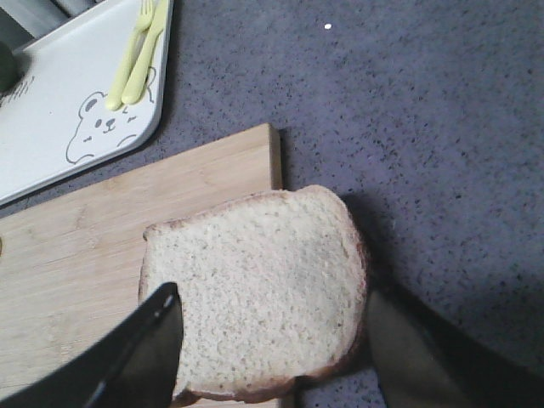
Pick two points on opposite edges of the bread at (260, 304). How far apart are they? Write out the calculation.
True size ≈ 10.8 cm
Opposite edges: (228, 201), (288, 391)
Apparent size = √((288 - 228)² + (391 - 201)²) = 199 px
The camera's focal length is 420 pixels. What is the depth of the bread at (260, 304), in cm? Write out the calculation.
Depth = focal length · true size / apparent size = 420 · 10.8 / 199 = 22.8 cm
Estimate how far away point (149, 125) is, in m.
0.358
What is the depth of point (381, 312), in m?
0.101
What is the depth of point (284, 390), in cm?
18.8
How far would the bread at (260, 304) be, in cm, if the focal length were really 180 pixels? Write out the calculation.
Depth = focal length · true size / apparent size = 180 · 10.8 / 199 = 9.8 cm
